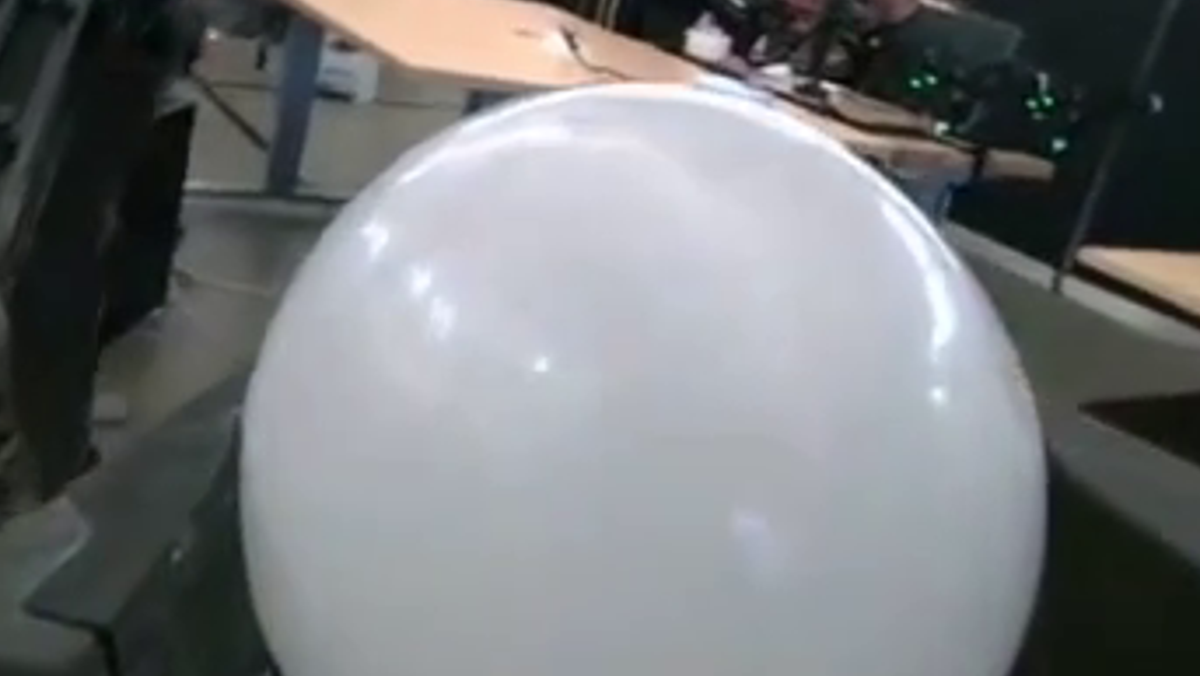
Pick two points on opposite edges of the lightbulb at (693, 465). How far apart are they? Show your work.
Actual size ≈ 5.4 cm
Edges: (243, 465), (1040, 465)
Apparent size = 1040 - 243 = 797 px
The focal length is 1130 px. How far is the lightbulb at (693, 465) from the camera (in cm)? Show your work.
Depth = focal length * actual size / apparent size = 1130 * 5.4 / 797 = 7.7 cm
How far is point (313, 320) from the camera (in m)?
0.081
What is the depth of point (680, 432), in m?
0.070
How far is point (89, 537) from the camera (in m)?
0.069
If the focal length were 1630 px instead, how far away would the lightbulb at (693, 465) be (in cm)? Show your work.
Depth = focal length * actual size / apparent size = 1630 * 5.4 / 797 = 11.0 cm
